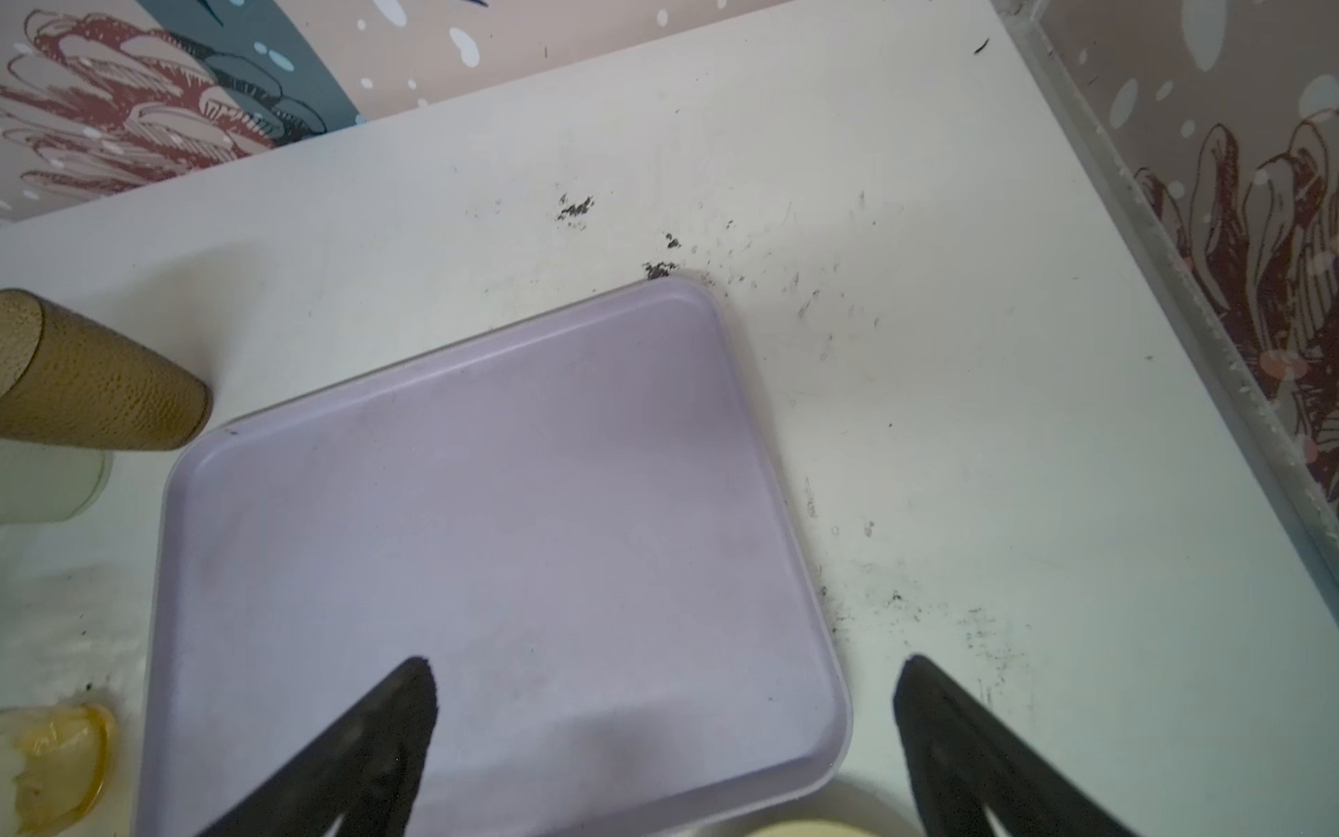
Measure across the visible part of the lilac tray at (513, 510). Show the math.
Real size: about 38.5 cm
Edge pixels: (148, 727), (787, 516)
Size in pixels = sqrt((787 - 148)^2 + (727 - 516)^2) = 673 px
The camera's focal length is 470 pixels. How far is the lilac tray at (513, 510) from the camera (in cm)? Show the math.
Distance = focal length * real size / size in pixels = 470 * 38.5 / 673 = 26.9 cm
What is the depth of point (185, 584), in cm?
29.9
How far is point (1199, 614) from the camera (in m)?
0.224
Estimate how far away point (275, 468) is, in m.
0.314
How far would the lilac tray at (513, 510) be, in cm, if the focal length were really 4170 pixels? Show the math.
Distance = focal length * real size / size in pixels = 4170 * 38.5 / 673 = 238.6 cm
